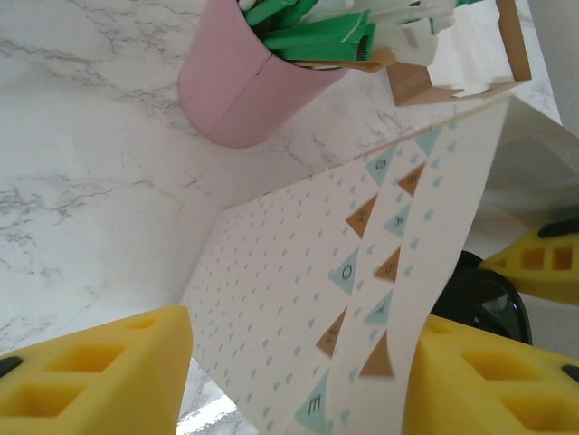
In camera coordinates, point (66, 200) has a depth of 28 cm.
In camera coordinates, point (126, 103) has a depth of 30 cm.
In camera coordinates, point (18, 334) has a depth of 26 cm.
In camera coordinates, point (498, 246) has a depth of 18 cm.
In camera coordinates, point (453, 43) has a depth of 44 cm.
